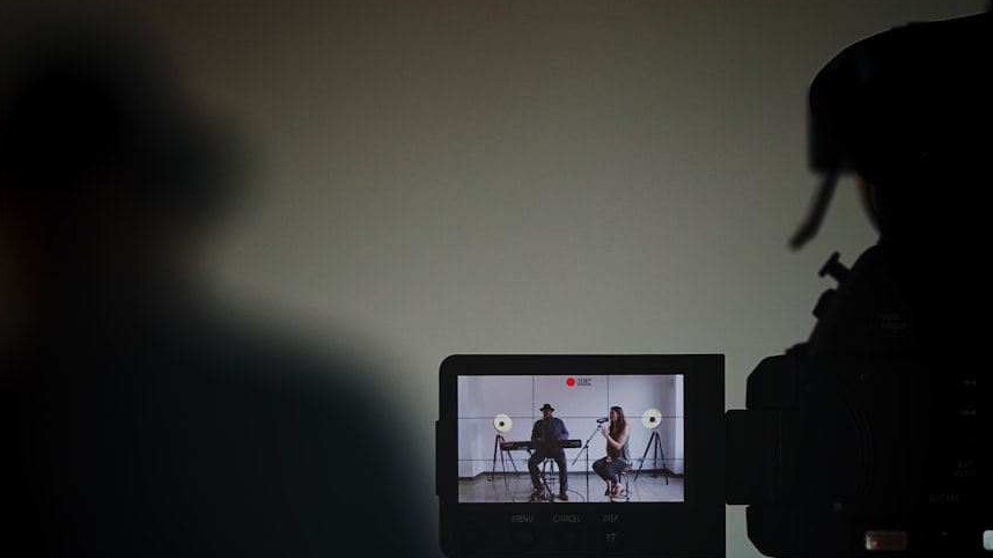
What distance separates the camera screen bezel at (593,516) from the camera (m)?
approx. 0.378 meters
